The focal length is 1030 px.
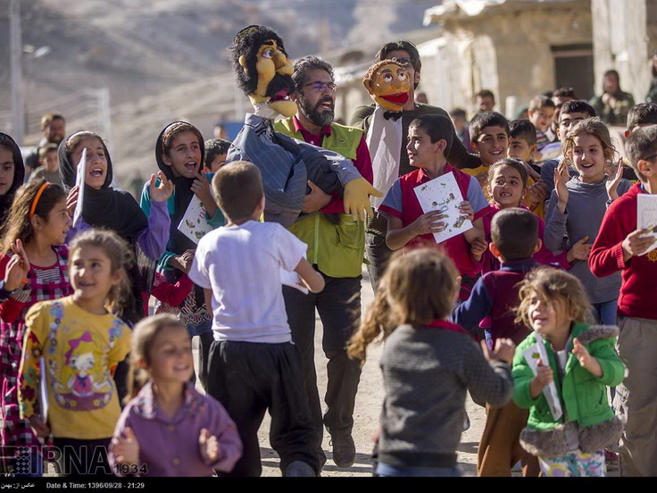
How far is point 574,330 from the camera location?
4.46m

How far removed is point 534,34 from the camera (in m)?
21.8

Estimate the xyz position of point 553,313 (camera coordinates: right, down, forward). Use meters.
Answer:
(0.97, 0.29, 4.42)

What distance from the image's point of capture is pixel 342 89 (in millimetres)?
37060

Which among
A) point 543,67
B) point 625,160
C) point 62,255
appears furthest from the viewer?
point 543,67

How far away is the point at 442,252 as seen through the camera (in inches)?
169

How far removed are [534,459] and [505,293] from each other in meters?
0.77

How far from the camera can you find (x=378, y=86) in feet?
21.0

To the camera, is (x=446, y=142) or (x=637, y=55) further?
(x=637, y=55)

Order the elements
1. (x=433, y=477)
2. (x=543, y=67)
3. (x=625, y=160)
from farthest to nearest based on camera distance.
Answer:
(x=543, y=67)
(x=625, y=160)
(x=433, y=477)

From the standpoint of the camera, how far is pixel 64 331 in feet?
14.6

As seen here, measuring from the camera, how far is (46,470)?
5331 millimetres

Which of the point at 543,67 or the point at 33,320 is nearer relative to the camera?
the point at 33,320

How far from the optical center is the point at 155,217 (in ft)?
19.5

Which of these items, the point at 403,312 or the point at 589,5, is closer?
the point at 403,312

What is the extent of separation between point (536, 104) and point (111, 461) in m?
6.70

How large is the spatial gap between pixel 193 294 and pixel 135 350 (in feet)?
6.69

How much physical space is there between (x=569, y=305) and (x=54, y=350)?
2.23 m

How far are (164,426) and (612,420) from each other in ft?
6.16

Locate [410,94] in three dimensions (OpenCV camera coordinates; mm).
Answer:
(517, -964, 6524)

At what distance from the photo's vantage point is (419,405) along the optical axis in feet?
13.1

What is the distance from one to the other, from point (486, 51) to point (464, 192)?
16.9 metres

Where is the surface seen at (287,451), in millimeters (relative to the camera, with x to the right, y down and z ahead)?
(-188, 950, 4783)
